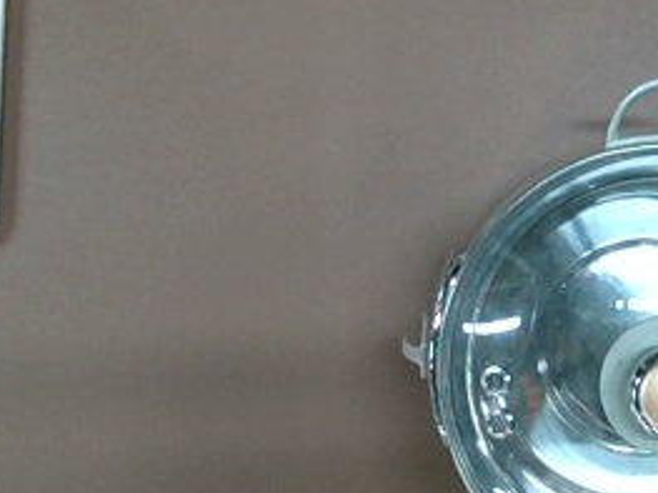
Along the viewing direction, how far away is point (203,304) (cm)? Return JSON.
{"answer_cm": 66.8}
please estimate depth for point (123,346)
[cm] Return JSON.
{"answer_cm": 68.0}
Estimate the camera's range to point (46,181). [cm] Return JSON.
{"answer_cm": 68.7}
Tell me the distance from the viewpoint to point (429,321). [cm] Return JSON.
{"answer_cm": 57.4}
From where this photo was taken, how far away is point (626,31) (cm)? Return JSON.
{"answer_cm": 60.1}
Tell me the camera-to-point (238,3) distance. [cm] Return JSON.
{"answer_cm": 65.4}
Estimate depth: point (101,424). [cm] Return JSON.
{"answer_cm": 68.6}
